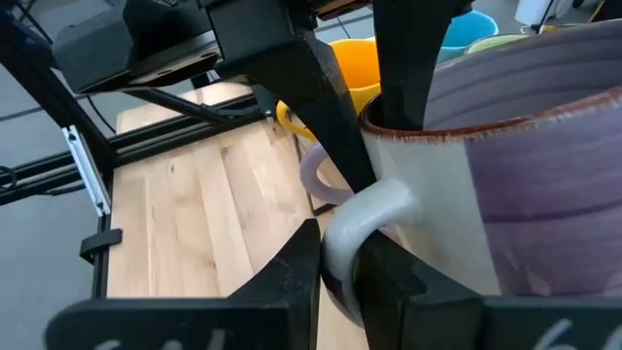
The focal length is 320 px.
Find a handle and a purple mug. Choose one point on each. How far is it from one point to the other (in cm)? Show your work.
Handle: pixel (383, 205), depth ≈ 8.7 cm
Purple mug: pixel (496, 191), depth ≈ 7.0 cm
Difference across the image ≈ 2.2 cm
Depth difference = 8.7 - 7.0 = 1.7 cm
Total distance = √(difference across the image² + depth difference²) = √(2.2² + 1.7²) = 2.8 cm
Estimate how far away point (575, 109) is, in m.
0.057
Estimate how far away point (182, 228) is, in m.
0.481
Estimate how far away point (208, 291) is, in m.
0.411
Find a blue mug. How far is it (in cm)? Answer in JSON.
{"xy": [473, 25], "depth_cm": 31.4}
